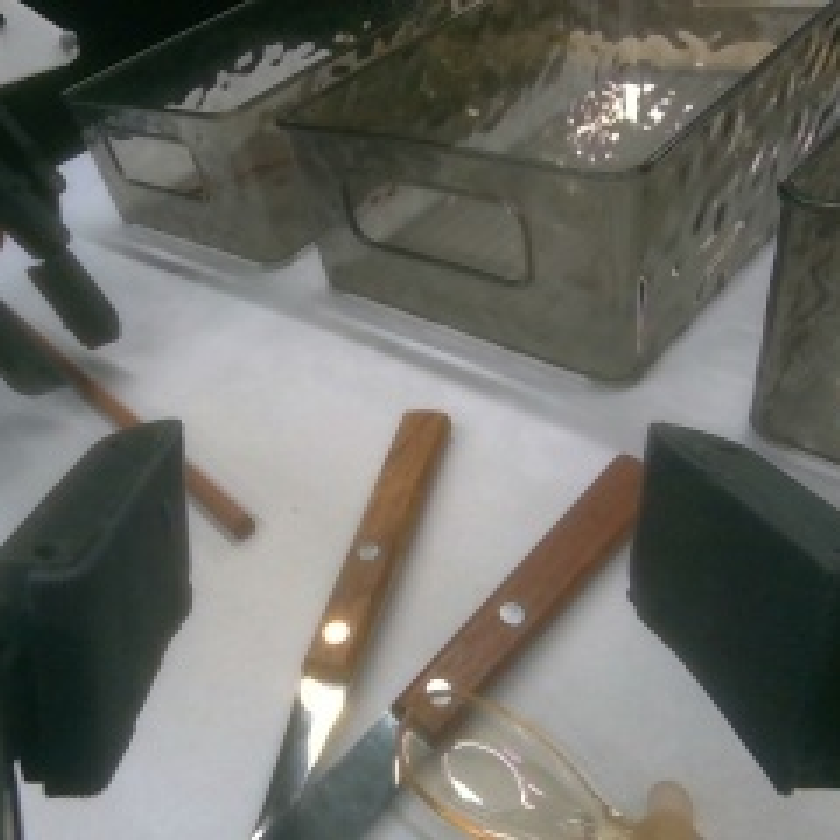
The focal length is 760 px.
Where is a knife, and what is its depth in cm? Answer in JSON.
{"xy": [344, 796], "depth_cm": 16.6}
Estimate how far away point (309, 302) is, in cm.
33.9
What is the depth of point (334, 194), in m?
0.30
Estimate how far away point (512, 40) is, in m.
0.38
